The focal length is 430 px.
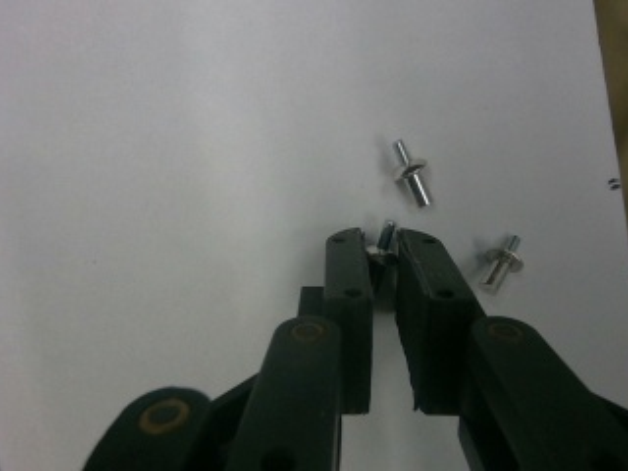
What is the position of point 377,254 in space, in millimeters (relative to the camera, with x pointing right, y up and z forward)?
(15, -4, 100)

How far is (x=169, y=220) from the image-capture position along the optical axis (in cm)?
11.3

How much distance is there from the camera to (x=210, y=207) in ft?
0.368

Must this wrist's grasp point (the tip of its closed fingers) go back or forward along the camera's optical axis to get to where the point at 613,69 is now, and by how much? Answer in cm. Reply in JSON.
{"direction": "forward", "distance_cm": 2.5}

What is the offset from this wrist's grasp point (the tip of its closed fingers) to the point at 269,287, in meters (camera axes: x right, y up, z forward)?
(-0.029, -0.006, 0.000)

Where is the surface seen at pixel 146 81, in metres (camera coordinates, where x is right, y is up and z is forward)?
(-0.042, 0.039, 0.111)

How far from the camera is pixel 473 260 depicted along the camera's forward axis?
0.359ft

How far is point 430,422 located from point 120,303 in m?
0.088

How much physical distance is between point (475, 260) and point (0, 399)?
5.14 inches

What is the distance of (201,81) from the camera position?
0.110 m

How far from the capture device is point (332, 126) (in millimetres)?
109

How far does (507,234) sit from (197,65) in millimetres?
91

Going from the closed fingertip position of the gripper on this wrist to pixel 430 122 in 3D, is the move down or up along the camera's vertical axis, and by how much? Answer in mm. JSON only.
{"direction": "up", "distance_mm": 37}

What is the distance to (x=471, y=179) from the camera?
10.8 centimetres

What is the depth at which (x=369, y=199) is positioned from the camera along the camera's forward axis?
0.110 metres

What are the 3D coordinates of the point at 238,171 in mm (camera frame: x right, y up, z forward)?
(-19, 16, 111)

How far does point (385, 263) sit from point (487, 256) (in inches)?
1.25

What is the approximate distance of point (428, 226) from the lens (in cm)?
11.0

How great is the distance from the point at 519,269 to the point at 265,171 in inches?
2.79

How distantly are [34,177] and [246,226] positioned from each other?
55 millimetres

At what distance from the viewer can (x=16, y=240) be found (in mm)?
115

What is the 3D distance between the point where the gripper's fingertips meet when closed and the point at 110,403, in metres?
0.081
